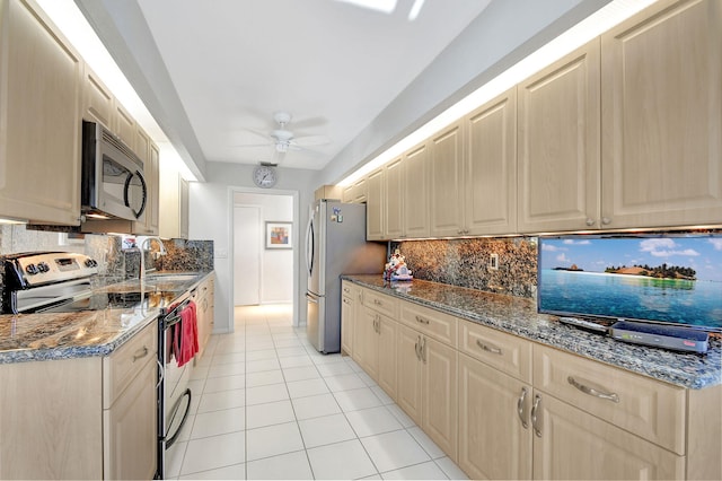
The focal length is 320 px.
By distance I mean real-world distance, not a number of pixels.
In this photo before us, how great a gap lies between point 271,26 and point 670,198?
2.05 m

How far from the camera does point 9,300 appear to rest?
1.53 m

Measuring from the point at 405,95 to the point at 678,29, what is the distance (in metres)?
1.62

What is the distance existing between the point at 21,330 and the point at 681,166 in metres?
2.46

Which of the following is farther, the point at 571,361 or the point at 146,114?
the point at 146,114

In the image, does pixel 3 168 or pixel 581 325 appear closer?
pixel 3 168

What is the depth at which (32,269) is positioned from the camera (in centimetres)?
164

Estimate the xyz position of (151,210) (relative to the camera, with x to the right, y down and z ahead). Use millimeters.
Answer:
(-1774, -253, 2754)

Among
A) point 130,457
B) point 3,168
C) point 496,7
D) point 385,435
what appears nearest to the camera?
point 3,168

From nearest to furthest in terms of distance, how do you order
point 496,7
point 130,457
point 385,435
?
point 130,457 < point 496,7 < point 385,435

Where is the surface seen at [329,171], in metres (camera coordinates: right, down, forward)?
(-0.44, -0.99, 4.65)

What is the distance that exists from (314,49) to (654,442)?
239 cm

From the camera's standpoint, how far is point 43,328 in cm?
127

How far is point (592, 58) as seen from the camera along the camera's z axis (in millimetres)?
1385

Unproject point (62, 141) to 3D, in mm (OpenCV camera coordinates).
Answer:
(-1262, -417, 1374)

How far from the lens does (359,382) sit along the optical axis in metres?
2.98

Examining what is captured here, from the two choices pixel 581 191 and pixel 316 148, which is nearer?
pixel 581 191

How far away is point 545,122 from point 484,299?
108cm

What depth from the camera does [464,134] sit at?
7.22 ft

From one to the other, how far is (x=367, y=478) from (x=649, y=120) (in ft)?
6.79

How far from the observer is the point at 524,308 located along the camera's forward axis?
1769 mm

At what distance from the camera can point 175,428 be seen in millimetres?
2133

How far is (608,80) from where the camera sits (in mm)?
1323
